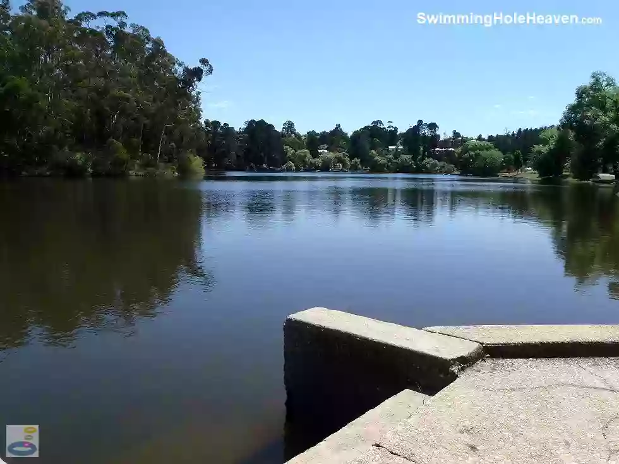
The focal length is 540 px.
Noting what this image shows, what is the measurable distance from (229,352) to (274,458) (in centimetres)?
232

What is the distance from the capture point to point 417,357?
414cm

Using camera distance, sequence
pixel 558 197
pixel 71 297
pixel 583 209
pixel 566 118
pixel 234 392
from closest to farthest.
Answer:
pixel 234 392, pixel 71 297, pixel 583 209, pixel 558 197, pixel 566 118

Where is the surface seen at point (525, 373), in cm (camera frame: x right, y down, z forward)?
(166, 109, 418)

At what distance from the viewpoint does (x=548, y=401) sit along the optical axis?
12.0 ft

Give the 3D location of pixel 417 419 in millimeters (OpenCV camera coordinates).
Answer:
(664, 1151, 3330)

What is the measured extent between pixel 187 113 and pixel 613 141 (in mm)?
52706

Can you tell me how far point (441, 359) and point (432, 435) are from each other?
3.11 ft

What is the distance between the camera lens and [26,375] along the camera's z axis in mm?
5969

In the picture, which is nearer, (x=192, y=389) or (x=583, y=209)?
(x=192, y=389)

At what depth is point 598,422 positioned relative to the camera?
3389 millimetres

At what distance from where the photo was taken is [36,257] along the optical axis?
12.7 m

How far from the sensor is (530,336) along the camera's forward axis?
465 centimetres

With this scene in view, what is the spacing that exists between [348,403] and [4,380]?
3833mm

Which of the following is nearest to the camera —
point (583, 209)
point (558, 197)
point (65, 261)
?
point (65, 261)

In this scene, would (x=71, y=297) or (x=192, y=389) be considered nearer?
(x=192, y=389)

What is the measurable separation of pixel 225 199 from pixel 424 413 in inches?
1161

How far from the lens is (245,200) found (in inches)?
1270

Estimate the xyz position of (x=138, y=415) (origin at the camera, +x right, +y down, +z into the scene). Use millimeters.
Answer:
(-1625, 1748, 5164)

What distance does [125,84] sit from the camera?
66438 mm

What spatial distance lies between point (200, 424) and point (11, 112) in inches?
2388

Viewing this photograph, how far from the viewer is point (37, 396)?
5.49m

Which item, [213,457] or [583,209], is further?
[583,209]
